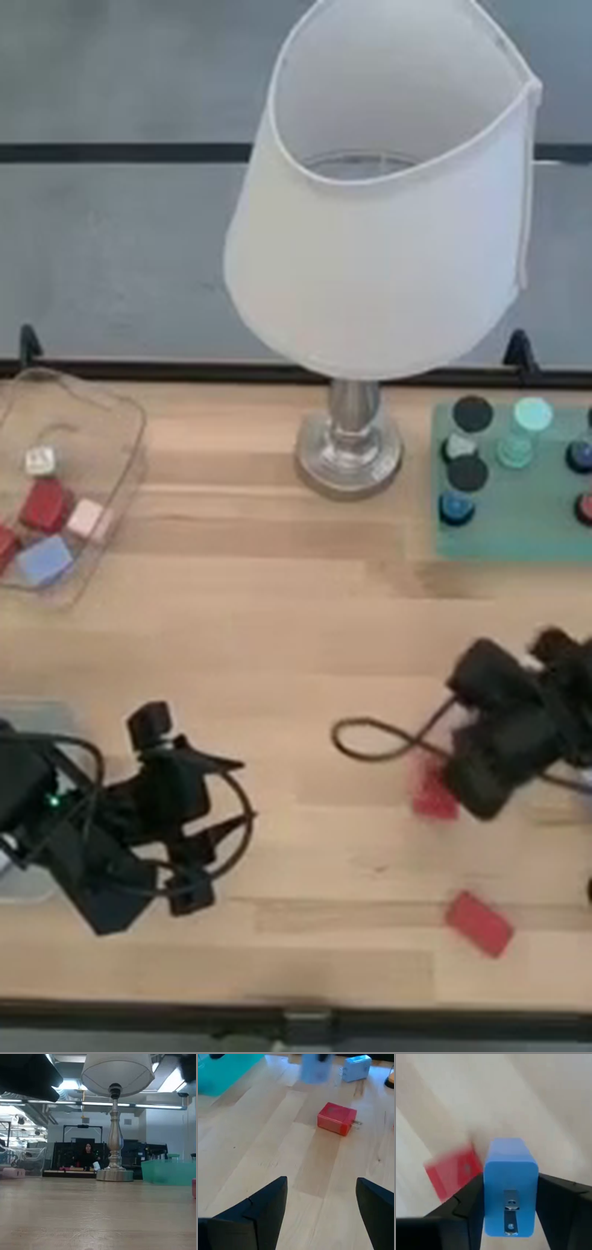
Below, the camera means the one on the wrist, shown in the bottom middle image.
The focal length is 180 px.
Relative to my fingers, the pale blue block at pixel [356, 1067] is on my right.
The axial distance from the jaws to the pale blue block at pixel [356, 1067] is 13in.
